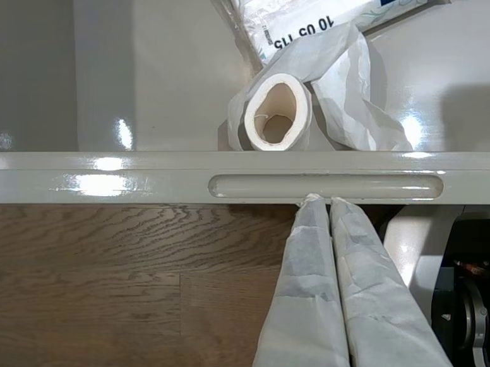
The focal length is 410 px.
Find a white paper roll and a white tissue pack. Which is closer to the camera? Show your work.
White paper roll: at (280, 108), depth ~ 34.1 cm
White tissue pack: at (277, 21), depth ~ 37.7 cm
Comparison: 34.1 < 37.7
Closer to the camera: white paper roll
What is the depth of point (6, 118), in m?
0.332
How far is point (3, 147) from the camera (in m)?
0.329
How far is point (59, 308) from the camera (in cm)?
84.4
